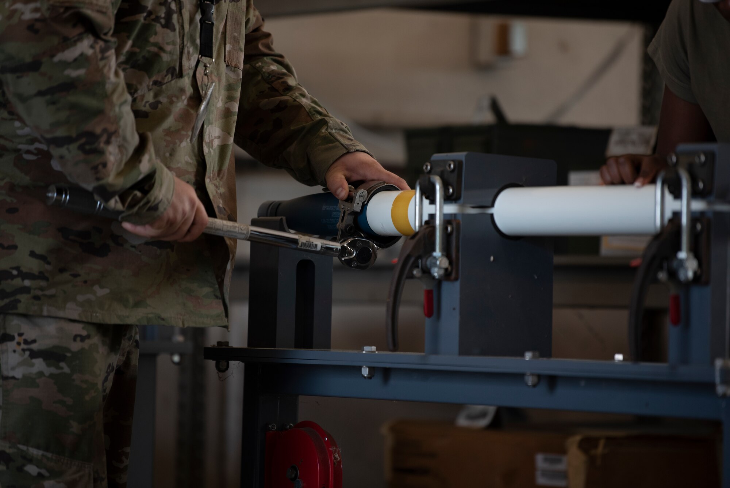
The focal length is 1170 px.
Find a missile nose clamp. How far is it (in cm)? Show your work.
Position in the image: (355, 212)
Edge pixels: (358, 268), (364, 182)
Span in pixels = sqrt((364 - 358)^2 + (268 - 182)^2) = 86 px
Actual span: about 14.1 cm
Depth = focal length * actual span / span in pixels = 1170 * 14.1 / 86 = 191.8 cm
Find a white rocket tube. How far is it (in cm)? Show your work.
Position in the image: (543, 211)
Edge pixels: (365, 211), (727, 208)
Span in pixels = sqrt((727 - 365)^2 + (211 - 208)^2) = 362 px
Actual span: about 49.3 cm
Depth = focal length * actual span / span in pixels = 1170 * 49.3 / 362 = 159.3 cm
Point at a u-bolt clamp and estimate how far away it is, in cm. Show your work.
Position in the image: (684, 251)
Edge pixels: (684, 169), (686, 282)
Span in pixels = sqrt((686 - 684)^2 + (282 - 169)^2) = 113 px
Actual span: about 14.1 cm
Depth = focal length * actual span / span in pixels = 1170 * 14.1 / 113 = 146.0 cm
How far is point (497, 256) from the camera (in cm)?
165.2
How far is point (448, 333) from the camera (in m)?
1.627
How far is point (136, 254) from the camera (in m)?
1.776
